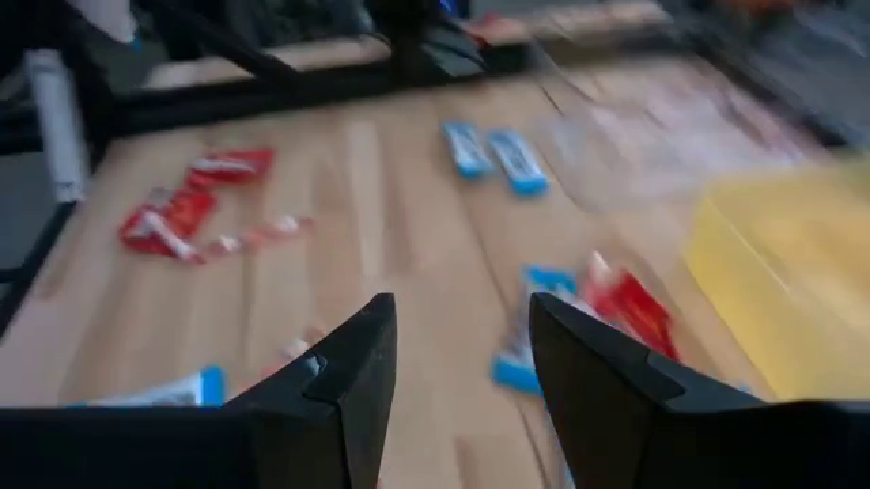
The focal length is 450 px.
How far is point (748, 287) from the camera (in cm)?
27.0
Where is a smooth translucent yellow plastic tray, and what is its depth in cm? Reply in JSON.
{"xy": [783, 298], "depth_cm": 24.3}
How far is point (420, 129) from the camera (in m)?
0.489
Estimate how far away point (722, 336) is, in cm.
29.4
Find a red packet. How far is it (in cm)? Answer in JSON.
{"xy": [231, 167], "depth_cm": 44.7}
